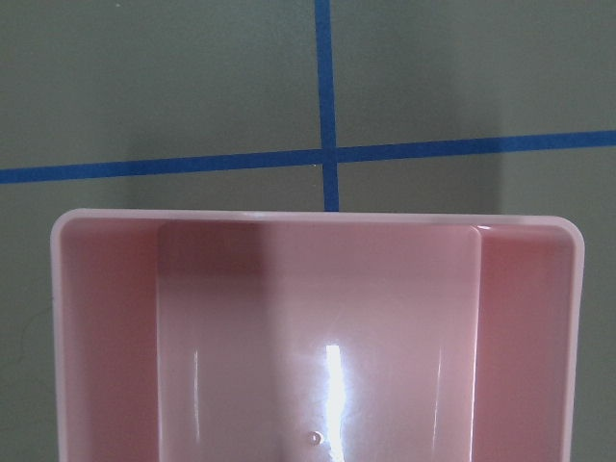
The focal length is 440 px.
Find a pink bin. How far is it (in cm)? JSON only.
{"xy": [223, 336], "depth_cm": 31.2}
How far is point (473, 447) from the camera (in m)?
0.310
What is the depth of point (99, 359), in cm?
24.3
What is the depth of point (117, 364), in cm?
26.3
